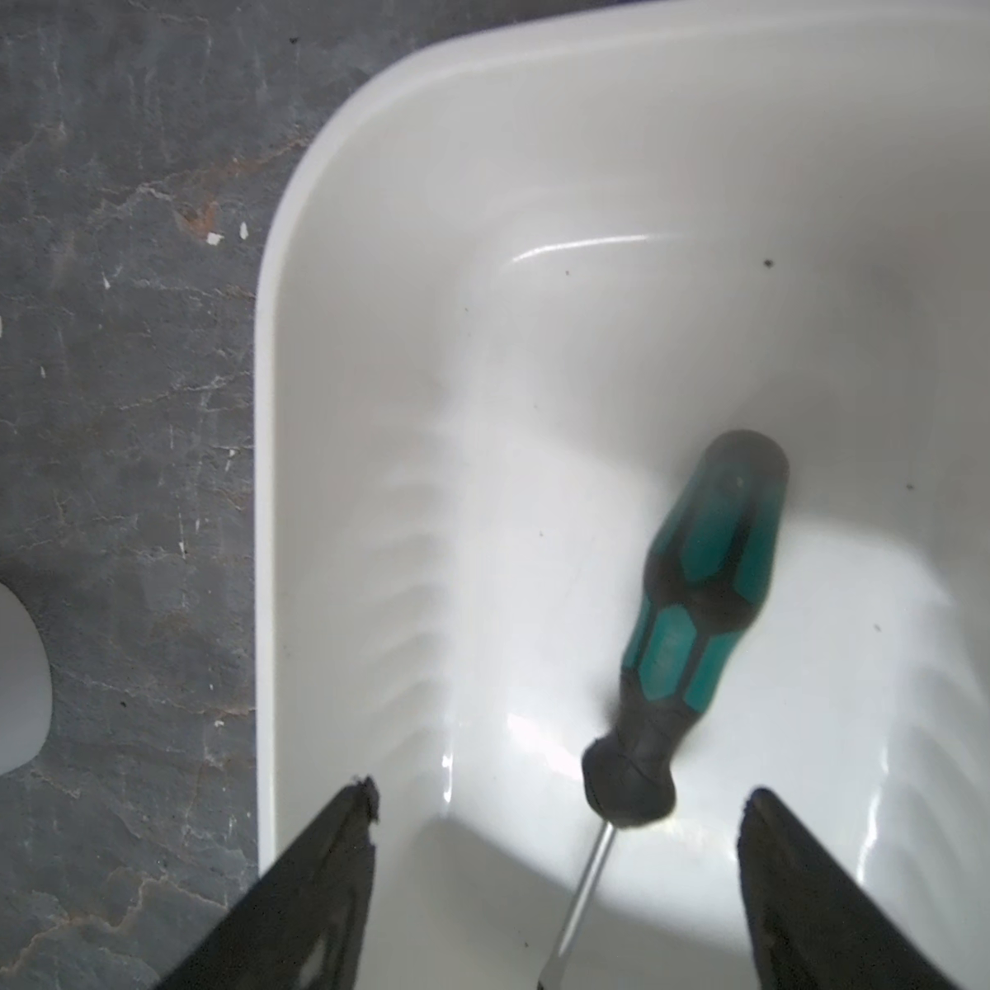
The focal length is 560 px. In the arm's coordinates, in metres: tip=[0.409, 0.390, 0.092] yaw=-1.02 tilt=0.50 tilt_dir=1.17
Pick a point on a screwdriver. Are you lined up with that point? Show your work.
Screwdriver: pixel (692, 616)
Spot straight below the gripper: (634, 697)
Gap right in the image ~ 0.014 m
Gap up in the image ~ 0.022 m
Image right, in the arm's axes = (cos(yaw), sin(yaw)) = (cos(-1.02), sin(-1.02)) = (0.523, -0.852)
Image up, in the arm's axes = (-sin(yaw), cos(yaw)) = (0.852, 0.523)
Move = gap right * image right + gap up * image up = 0.014 * (0.523, -0.852) + 0.022 * (0.852, 0.523) = (0.026, 0.000) m
Goal = tip + move = (0.409, 0.390) + (0.026, 0.000) = (0.435, 0.390) m
Length of the move = sqrt(0.026**2 + 0.000**2) = 0.026 m
Lined up (within 0.02 m)? 0.026 >= 0.02, so no
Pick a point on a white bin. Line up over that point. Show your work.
White bin: pixel (357, 386)
Spot straight below the gripper: (634, 697)
Gap right in the image ~ -0.063 m
Gap up in the image ~ 0.071 m
Image right, in the arm's axes = (cos(yaw), sin(yaw)) = (cos(-1.02), sin(-1.02)) = (0.523, -0.852)
Image up, in the arm's axes = (-sin(yaw), cos(yaw)) = (0.852, 0.523)
Move = gap right * image right + gap up * image up = -0.063 * (0.523, -0.852) + 0.071 * (0.852, 0.523) = (0.028, 0.091) m
Goal = tip + move = (0.409, 0.390) + (0.028, 0.091) = (0.437, 0.481) m
Length of the move = sqrt(0.028**2 + 0.091**2) = 0.095 m
Lined up before moving (within 0.02 m)? 0.095 >= 0.02, so no
